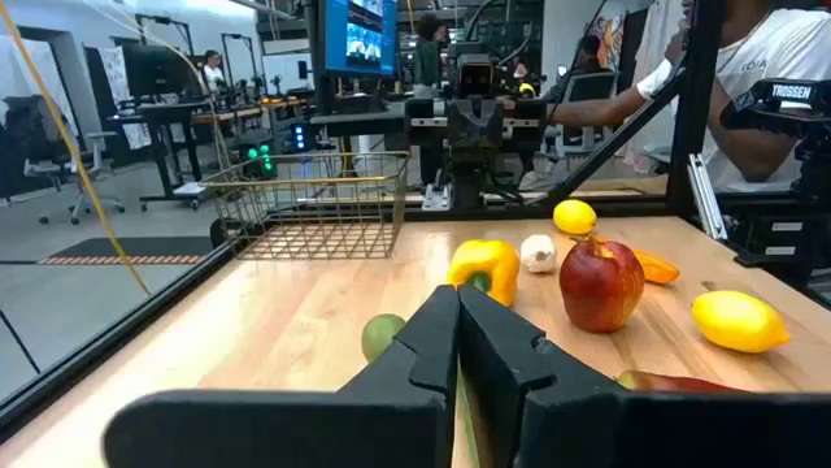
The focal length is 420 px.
### Please say if the red apple seen at <601, 272> is on the left or right of the tool.
a) left b) right
b) right

### Is the yellow pepper sitting left or right of the fingertips?
a) left b) right
b) right

### remaining end effector advance to the red apple seen at <601, 272>?
a) 53.9 centimeters b) 24.7 centimeters
b) 24.7 centimeters

